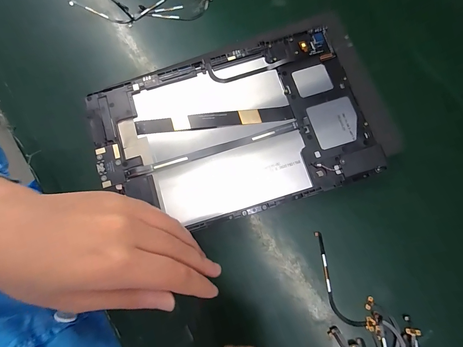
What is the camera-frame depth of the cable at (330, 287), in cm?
23.5
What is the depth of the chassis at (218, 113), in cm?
24.4
